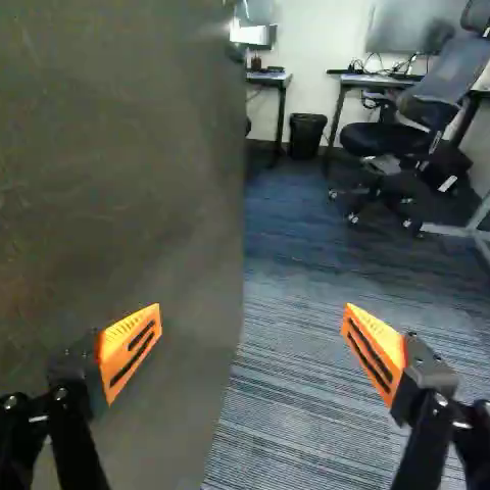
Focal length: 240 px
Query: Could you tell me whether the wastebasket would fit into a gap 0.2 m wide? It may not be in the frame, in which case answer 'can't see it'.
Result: No.
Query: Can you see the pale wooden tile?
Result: No.
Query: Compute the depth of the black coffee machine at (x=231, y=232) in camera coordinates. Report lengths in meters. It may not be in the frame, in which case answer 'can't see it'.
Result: can't see it
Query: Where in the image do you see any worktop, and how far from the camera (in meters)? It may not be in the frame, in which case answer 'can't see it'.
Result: (x=375, y=81), 1.79 m
